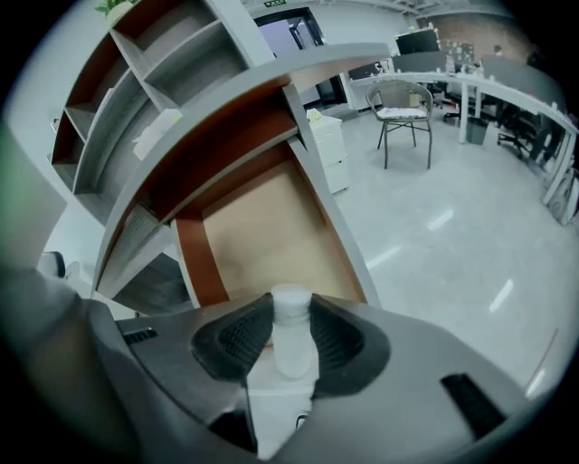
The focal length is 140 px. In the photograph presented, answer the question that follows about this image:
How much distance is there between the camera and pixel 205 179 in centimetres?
11.9

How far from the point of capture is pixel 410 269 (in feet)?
1.817

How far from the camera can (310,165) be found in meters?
0.113

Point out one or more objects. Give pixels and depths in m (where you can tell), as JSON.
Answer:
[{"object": "open desk drawer", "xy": [262, 231], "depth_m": 0.172}, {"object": "chair", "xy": [403, 110]}, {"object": "small white bottle", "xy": [291, 307], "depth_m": 0.102}]

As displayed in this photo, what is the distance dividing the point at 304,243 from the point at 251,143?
121 mm

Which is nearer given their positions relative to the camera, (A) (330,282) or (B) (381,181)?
(A) (330,282)

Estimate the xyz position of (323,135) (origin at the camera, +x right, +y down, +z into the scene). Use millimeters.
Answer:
(170, -518, 650)

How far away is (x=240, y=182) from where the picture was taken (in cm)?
17.1

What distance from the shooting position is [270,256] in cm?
16.8

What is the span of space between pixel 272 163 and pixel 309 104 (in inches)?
149.32

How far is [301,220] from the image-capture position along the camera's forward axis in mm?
164

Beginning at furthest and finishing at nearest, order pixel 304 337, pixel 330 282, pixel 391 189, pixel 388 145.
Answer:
pixel 388 145 > pixel 391 189 > pixel 330 282 > pixel 304 337

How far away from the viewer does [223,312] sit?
72 millimetres

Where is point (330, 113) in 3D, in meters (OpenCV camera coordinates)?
(0.778, -2.368, 2.224)

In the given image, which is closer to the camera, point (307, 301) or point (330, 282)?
point (307, 301)

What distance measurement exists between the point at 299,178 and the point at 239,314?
15.5 centimetres

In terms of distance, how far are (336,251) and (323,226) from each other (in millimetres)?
34

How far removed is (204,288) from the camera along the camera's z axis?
5.80 inches
